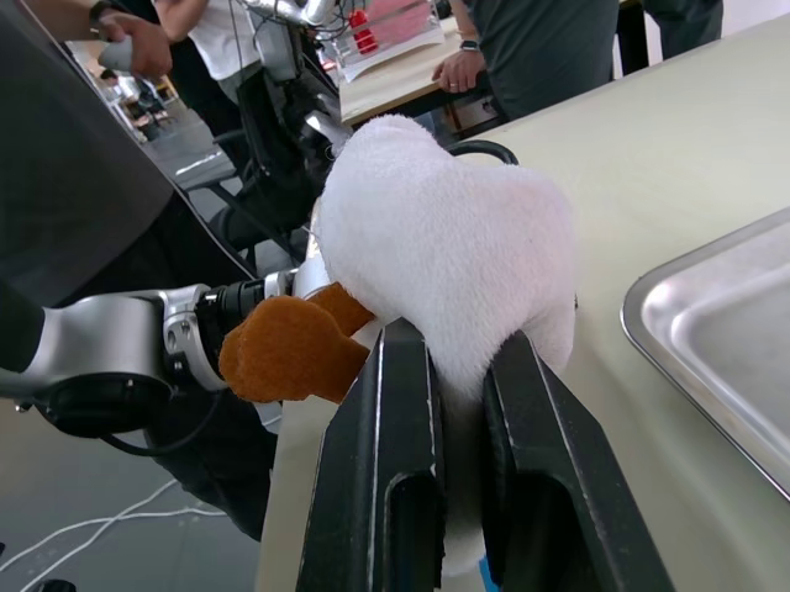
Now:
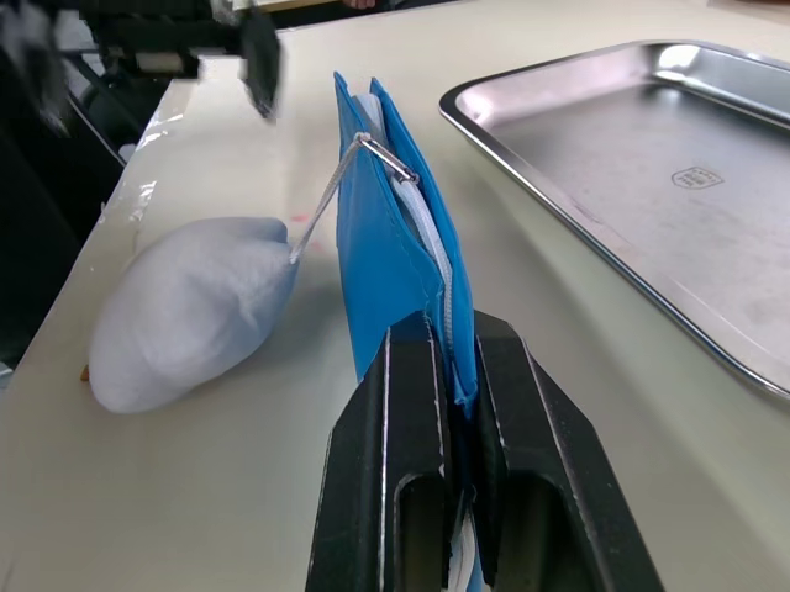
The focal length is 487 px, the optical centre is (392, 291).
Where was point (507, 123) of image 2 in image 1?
[708, 322]
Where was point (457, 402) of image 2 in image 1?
on the gripper
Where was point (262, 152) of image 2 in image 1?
hidden
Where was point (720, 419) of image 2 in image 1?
out of view
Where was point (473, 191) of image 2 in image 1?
[707, 483]
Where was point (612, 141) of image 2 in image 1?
out of view
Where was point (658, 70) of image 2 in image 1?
out of view
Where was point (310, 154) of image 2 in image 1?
hidden
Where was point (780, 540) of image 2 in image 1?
out of view
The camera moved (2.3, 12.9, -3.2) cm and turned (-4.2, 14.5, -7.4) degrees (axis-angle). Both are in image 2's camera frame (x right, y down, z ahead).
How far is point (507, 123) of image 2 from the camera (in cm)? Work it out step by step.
In image 1: (708, 322)
Lens distortion: small
With the camera's turn undone = (708, 322) rotated by (4.2, -14.5, 7.4) degrees = (551, 313)
Shift in y = 313 - 123 = 190 px
Pixels from centre = 313 - 291 = 22 px
Depth = (focal length * move down - pixels from centre * move ahead) / shift = (487 * 12.9 - 22 * (-3.2)) / 190 = (6282.3 - (-70.4)) / 190 = 6352.7 / 190 = 33.4 cm
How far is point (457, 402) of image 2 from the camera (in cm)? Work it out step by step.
In image 1: it moves with the camera, so can't triangulate
Depth ~ 6.9 cm
